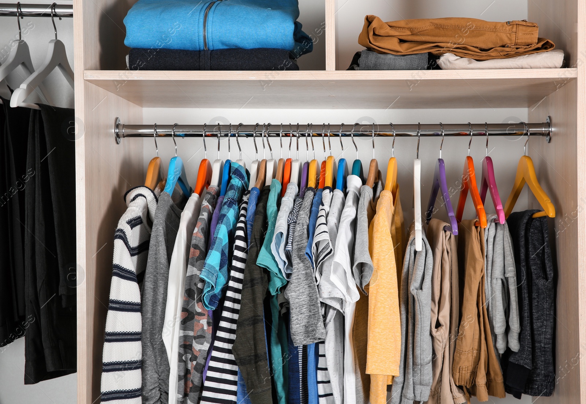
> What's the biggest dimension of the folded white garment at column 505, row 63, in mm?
Roughly 234 millimetres at its longest.
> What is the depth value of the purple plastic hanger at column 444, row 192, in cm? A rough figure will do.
It's roughly 106 centimetres from the lens.
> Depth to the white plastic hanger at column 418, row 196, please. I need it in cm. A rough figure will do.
It's about 104 centimetres away.
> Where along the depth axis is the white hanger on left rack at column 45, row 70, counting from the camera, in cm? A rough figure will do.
Depth: 112 centimetres.
